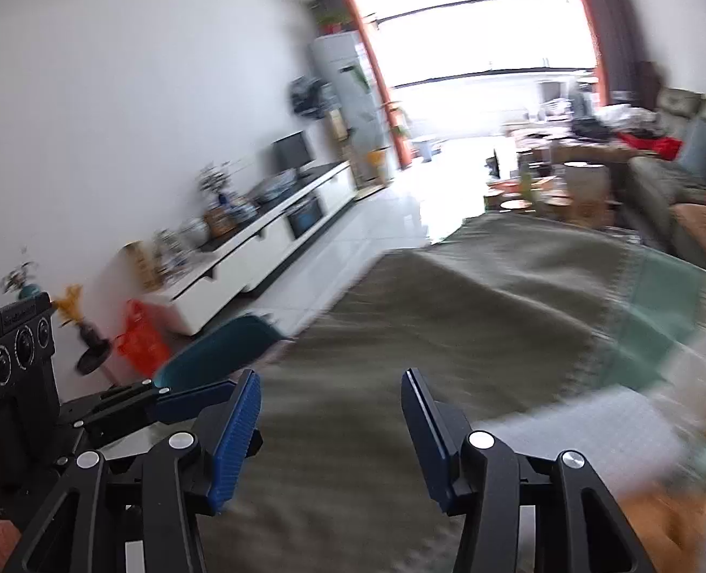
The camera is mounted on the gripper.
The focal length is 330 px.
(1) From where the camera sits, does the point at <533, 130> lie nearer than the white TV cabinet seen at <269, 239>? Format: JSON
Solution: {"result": false}
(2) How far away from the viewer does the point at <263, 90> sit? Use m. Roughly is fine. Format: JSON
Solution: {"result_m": 2.3}
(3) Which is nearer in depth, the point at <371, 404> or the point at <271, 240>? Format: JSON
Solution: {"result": "point at <371, 404>"}
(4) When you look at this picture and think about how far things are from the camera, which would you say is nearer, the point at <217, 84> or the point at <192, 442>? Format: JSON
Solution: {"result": "point at <192, 442>"}
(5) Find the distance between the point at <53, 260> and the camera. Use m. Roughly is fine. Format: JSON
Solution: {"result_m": 1.1}
